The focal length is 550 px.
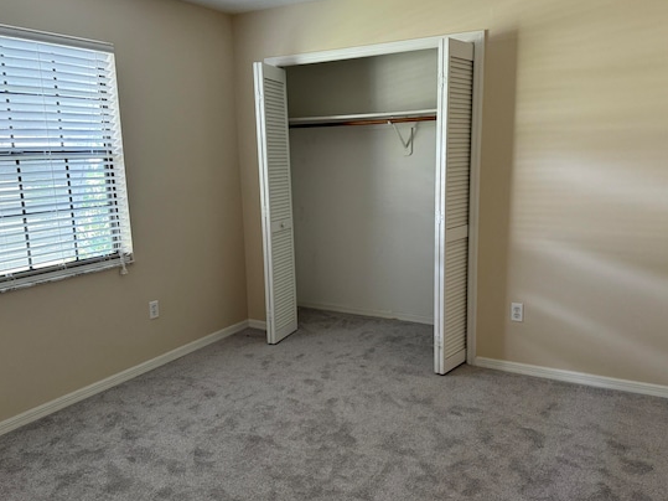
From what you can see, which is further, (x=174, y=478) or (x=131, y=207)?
(x=131, y=207)

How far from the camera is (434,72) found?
4191mm

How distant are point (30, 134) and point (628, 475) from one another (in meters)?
3.36

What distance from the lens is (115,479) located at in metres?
2.46

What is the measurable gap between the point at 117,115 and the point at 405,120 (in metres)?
2.09

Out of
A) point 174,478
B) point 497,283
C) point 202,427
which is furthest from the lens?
point 497,283

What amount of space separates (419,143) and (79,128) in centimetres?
245

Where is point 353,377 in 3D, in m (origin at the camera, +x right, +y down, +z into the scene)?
(0.13, 0.81, 3.50)

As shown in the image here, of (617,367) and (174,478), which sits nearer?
(174,478)

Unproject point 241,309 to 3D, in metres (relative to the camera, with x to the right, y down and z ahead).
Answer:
(-0.77, 0.49, 4.56)

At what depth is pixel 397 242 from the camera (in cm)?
464

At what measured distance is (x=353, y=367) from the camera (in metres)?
3.66

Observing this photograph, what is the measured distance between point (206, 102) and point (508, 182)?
2235 millimetres

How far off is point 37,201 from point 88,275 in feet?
1.76

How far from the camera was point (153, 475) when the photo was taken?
2478mm

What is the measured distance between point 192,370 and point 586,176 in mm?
2768

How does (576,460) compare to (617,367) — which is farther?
(617,367)

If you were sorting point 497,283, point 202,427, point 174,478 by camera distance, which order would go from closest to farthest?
1. point 174,478
2. point 202,427
3. point 497,283

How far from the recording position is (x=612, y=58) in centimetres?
300

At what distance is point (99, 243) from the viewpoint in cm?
339

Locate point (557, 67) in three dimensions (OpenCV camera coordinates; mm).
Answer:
(1284, -1051, 3147)

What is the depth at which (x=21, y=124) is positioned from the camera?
291 centimetres

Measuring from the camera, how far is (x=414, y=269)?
4597 mm
